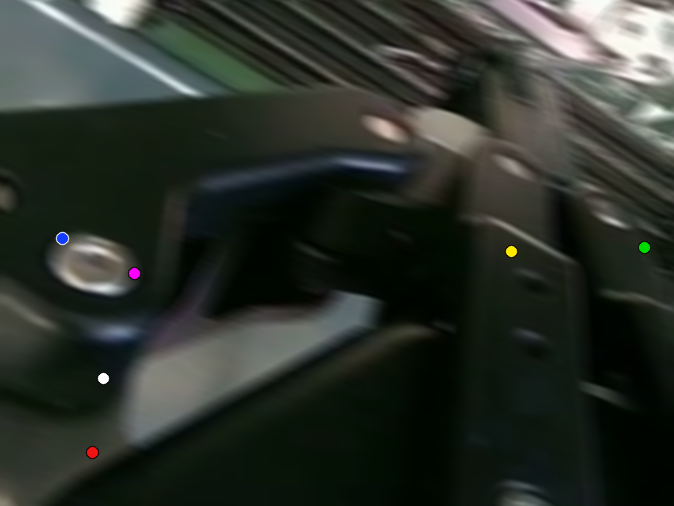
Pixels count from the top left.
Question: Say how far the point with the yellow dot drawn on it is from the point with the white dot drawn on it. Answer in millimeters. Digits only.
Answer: 45

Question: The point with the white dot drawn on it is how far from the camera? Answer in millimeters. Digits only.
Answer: 78

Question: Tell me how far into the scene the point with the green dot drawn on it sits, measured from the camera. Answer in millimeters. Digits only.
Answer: 119

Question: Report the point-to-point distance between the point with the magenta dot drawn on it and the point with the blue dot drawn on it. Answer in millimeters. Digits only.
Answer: 7

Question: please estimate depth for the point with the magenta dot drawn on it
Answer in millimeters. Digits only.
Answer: 80

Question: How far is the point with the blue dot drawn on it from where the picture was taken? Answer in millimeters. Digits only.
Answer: 80

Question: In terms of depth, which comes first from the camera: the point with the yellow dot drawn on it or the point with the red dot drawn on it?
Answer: point with the red dot drawn on it

